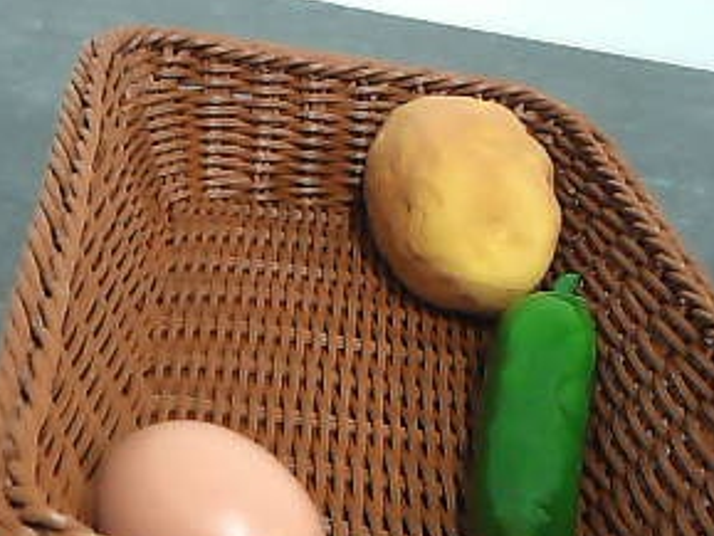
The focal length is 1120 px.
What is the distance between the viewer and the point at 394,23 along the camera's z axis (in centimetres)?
71.7

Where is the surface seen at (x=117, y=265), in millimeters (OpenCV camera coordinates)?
(-71, -1, 326)

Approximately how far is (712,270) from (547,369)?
207mm

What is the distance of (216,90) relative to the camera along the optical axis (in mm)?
430

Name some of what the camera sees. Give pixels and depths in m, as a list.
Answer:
- basket (65, 307): 0.256 m

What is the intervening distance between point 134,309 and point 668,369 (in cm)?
15.6

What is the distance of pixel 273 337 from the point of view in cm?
36.5

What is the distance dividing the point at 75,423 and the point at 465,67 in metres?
0.466

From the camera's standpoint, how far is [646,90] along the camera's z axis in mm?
707

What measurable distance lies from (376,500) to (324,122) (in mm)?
179

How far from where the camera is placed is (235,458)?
0.805 feet

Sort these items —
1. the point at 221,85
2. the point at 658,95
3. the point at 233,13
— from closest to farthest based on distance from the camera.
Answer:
the point at 221,85 < the point at 233,13 < the point at 658,95

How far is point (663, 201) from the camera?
22.18 inches

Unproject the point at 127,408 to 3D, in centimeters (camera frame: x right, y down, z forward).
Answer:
(-6.3, 3.9, 30.3)

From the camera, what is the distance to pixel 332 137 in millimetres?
441

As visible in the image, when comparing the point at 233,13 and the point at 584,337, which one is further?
the point at 233,13

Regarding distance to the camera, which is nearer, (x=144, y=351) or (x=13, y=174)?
(x=144, y=351)

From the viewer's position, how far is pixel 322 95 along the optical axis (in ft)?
1.432
